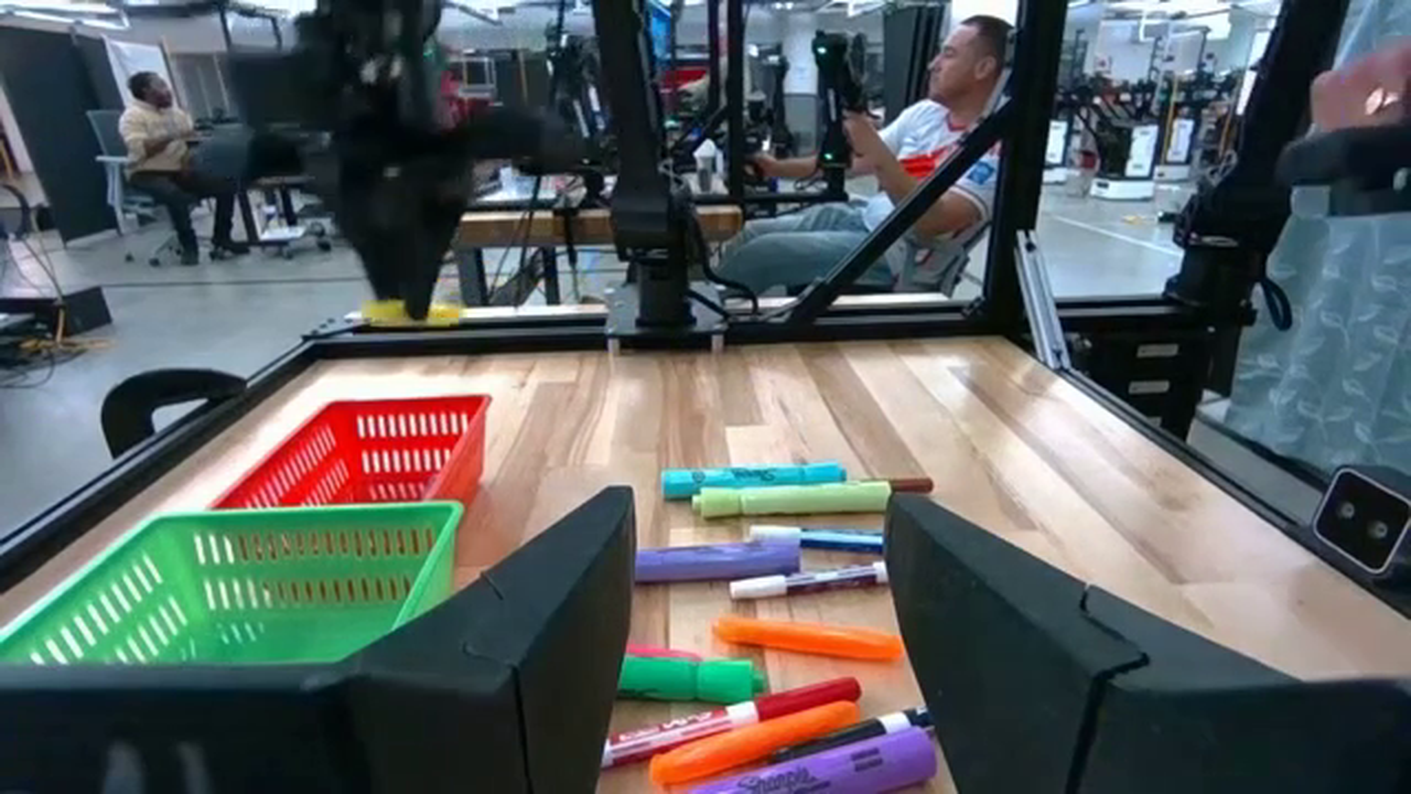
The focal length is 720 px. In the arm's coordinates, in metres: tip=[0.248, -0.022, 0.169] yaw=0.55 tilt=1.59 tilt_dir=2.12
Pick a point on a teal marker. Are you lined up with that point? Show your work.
Teal marker: at (684, 481)
Going straight down, the gripper lands: below the image
Gap right in the image ≈ -0.031 m
Gap up in the image ≈ 0.331 m
Image right, in the arm's axes = (cos(yaw), sin(yaw)) = (cos(0.55), sin(0.55)) = (0.853, 0.523)
Image up, in the arm's axes = (-sin(yaw), cos(yaw)) = (-0.523, 0.853)
Move = gap right × image right + gap up × image up = -0.031 × (0.853, 0.523) + 0.331 × (-0.523, 0.853) = (-0.200, 0.266) m
Goal = tip + move = (0.248, -0.022) + (-0.200, 0.266) = (0.048, 0.244) m
Length of the move = √((-0.200)² + 0.266²) = 0.333 m
Lined up (within 0.02 m)? 0.333 ≥ 0.02, so no
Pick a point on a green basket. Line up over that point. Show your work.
Green basket: at (276, 585)
Going straight down, the gripper lands: below the image
Gap right in the image ≈ -0.231 m
Gap up in the image ≈ 0.210 m
Image right, in the arm's axes = (cos(yaw), sin(yaw)) = (cos(0.55), sin(0.55)) = (0.853, 0.523)
Image up, in the arm's axes = (-sin(yaw), cos(yaw)) = (-0.523, 0.853)
Move = gap right × image right + gap up × image up = -0.231 × (0.853, 0.523) + 0.210 × (-0.523, 0.853) = (-0.307, 0.058) m
Goal = tip + move = (0.248, -0.022) + (-0.307, 0.058) = (-0.059, 0.036) m
Length of the move = √((-0.307)² + 0.058²) = 0.312 m
Lined up before the move (within 0.02 m)? 0.312 ≥ 0.02, so no
